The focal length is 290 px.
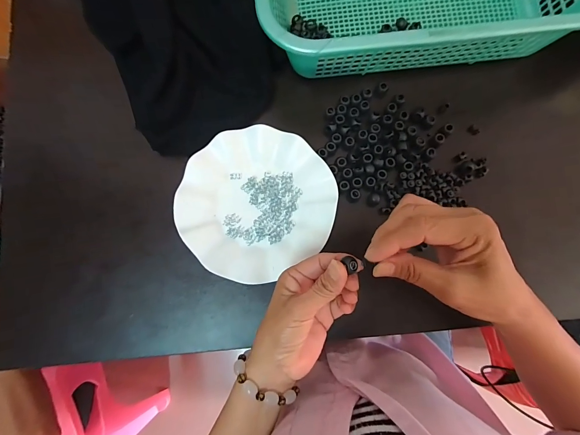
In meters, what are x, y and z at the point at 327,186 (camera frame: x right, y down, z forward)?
(0.045, -0.038, 0.354)

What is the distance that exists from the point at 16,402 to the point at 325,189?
0.552 meters

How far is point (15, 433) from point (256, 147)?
0.538m

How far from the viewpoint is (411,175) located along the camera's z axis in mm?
362

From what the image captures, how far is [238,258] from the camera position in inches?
13.77

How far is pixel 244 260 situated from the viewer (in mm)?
349

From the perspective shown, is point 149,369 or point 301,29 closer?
point 301,29

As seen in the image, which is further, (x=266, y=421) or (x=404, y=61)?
(x=404, y=61)

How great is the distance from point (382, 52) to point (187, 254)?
1.055 ft

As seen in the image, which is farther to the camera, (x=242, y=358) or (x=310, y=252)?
(x=310, y=252)

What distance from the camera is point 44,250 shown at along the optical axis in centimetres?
35.8

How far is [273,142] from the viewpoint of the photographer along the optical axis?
1.191 ft

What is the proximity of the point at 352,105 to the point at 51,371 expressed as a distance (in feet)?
2.341

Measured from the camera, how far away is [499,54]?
36.1 cm

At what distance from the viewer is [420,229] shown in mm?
212

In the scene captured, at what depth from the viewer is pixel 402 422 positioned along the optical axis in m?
0.211

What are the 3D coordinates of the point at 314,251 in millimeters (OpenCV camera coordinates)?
(29, 40, 340)

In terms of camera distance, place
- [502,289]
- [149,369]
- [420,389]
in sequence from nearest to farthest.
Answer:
1. [502,289]
2. [420,389]
3. [149,369]

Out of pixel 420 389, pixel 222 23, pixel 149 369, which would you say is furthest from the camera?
pixel 149 369

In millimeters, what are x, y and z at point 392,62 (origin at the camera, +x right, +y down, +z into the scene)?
(125, -189, 356)

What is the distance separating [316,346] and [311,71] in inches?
12.55

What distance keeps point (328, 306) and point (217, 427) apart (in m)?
0.155

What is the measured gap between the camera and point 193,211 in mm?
357
